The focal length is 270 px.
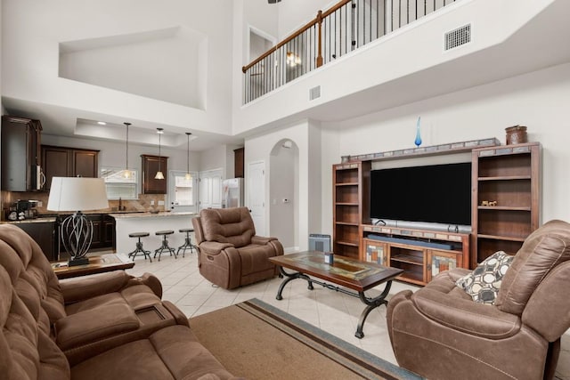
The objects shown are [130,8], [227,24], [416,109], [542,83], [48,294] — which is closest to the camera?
[48,294]

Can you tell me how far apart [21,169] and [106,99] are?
1745 mm

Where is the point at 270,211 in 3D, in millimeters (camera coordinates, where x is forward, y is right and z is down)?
(6129, -333, 484)

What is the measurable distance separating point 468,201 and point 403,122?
1656 mm

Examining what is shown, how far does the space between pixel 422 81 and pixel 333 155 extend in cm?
219

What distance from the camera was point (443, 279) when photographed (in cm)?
247

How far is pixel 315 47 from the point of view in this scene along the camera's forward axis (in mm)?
7078

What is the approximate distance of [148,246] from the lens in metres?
5.52

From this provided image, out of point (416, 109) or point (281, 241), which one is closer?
point (416, 109)

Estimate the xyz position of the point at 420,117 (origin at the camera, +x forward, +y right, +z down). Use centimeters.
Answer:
(431, 217, -115)

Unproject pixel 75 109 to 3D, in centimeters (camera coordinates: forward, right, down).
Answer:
(465, -361, -138)

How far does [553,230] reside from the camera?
1621mm

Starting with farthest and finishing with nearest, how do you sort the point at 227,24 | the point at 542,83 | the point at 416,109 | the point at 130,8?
the point at 227,24, the point at 130,8, the point at 416,109, the point at 542,83

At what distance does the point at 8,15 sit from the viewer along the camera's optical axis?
13.4ft

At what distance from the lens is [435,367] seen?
70.7 inches

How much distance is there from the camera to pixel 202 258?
394 centimetres

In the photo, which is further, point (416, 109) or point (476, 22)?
point (416, 109)

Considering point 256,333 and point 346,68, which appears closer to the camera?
point 256,333

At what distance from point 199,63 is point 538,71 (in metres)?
6.42

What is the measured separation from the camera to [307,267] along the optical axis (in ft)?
9.73

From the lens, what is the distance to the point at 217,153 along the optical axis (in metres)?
8.16

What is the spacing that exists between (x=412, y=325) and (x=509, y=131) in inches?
114

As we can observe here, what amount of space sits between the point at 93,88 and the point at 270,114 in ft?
10.4
